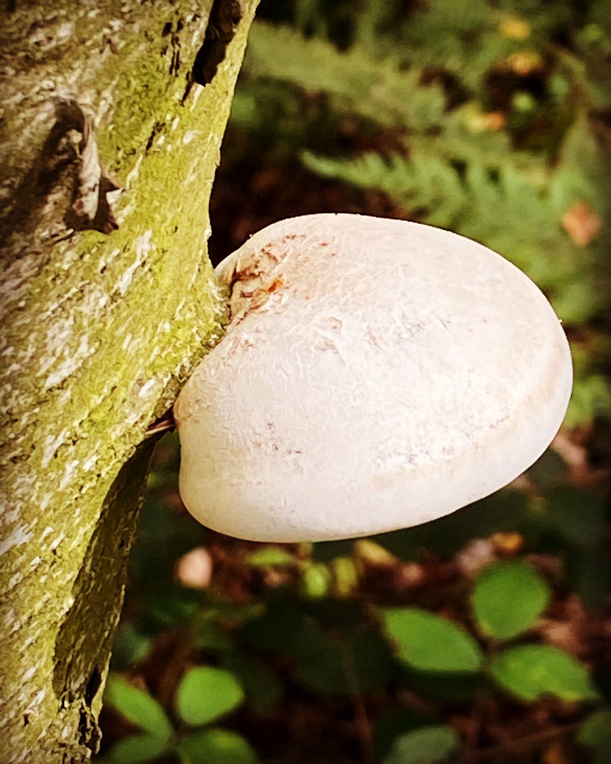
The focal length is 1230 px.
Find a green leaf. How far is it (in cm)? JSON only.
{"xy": [541, 673], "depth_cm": 63.1}
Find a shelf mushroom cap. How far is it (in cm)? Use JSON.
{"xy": [366, 382], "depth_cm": 36.2}
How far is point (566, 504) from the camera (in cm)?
72.9
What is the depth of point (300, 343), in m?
0.369
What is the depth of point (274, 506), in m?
0.363
